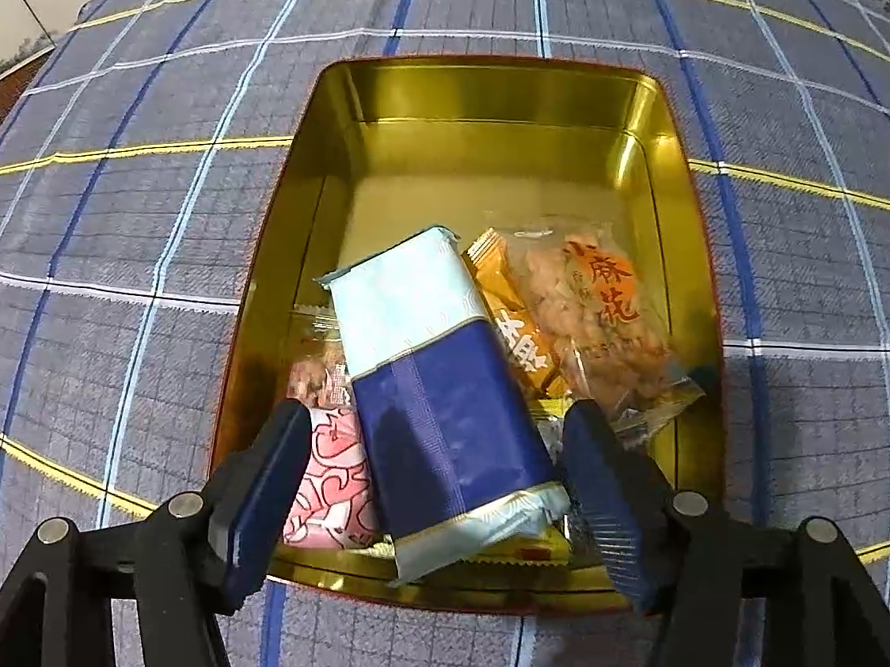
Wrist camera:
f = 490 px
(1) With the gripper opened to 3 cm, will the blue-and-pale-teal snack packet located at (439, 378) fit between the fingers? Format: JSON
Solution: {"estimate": false}
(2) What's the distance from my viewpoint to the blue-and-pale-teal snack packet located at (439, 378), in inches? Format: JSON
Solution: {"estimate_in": 6.2}
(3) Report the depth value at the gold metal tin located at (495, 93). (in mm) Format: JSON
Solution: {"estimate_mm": 245}
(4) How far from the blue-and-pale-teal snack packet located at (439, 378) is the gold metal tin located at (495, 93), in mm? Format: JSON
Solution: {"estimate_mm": 162}
